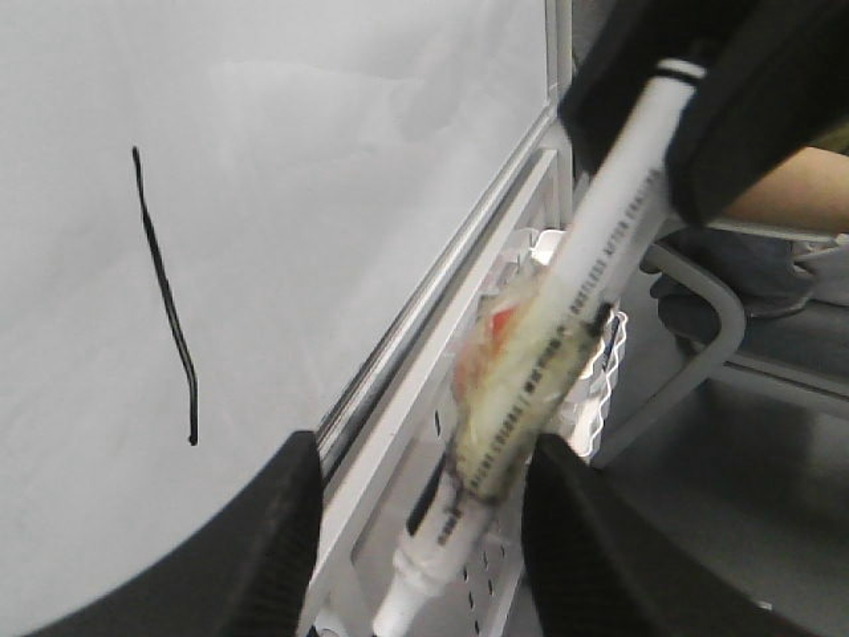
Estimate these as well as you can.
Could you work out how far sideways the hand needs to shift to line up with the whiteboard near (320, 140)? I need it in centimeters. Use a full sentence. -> Centering the tool tip on the whiteboard near (320, 140) calls for a sideways translation of 4.0 centimeters left.
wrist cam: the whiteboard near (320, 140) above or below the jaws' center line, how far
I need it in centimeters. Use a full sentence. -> To bring the jaws onto the whiteboard near (320, 140) vertically in the wrist view, the gripper should travel 3.6 centimeters up.
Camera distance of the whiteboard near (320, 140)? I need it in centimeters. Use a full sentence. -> In this image, the depth of the whiteboard near (320, 140) is roughly 26.8 centimeters.
